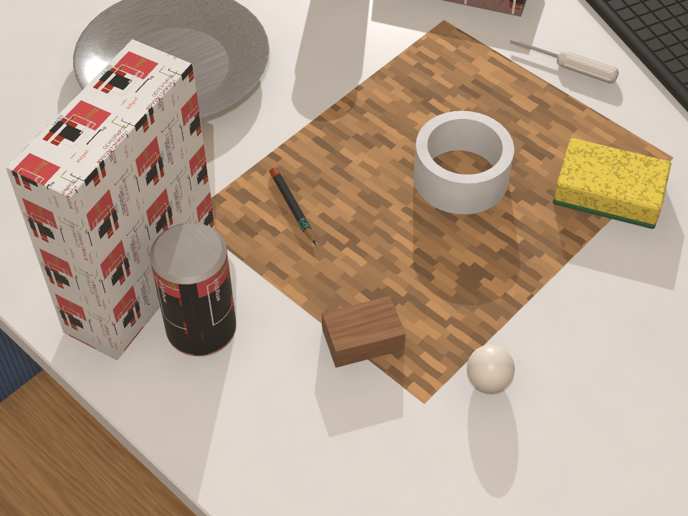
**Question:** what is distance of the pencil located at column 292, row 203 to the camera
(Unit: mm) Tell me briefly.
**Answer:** 1155 mm, roughly.

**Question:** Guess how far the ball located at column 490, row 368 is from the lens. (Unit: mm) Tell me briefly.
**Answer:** Roughly 1004 mm from the viewpoint.

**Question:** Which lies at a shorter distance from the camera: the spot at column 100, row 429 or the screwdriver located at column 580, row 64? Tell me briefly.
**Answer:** Looks like the screwdriver located at column 580, row 64.

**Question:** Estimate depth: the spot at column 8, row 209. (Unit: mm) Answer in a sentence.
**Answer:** I'd estimate 1161 mm.

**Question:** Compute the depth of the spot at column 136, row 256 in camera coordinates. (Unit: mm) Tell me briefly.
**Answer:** 1004 mm, roughly.

